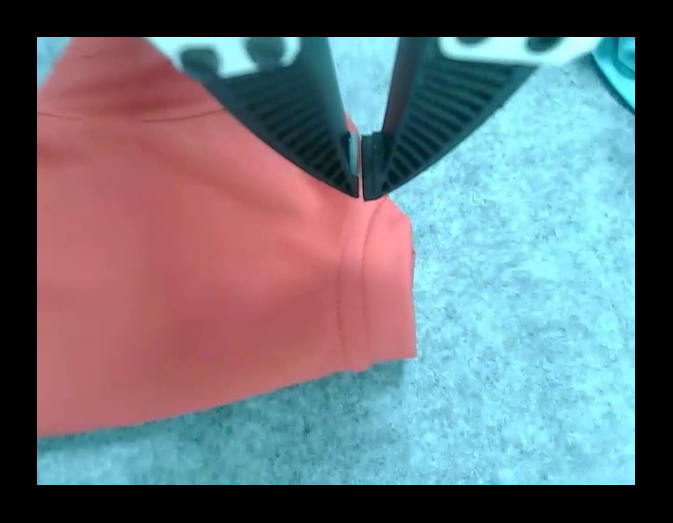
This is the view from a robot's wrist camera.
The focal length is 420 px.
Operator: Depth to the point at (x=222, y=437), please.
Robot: Approximately 6.4 inches
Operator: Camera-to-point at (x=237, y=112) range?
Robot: Approximately 3.6 inches
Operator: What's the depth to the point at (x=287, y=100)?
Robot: Approximately 3.5 inches
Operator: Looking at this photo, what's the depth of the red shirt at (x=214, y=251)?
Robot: Approximately 6.7 inches
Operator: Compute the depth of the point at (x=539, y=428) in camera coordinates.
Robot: Approximately 6.5 inches
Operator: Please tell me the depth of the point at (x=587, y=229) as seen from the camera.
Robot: Approximately 7.5 inches
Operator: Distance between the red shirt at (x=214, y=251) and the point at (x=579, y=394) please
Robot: Approximately 6.2 inches
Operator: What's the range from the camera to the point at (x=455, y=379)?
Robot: Approximately 6.7 inches
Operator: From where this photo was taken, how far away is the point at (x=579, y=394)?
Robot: Approximately 6.7 inches
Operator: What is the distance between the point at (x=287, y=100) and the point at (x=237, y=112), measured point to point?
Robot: Approximately 0.4 inches
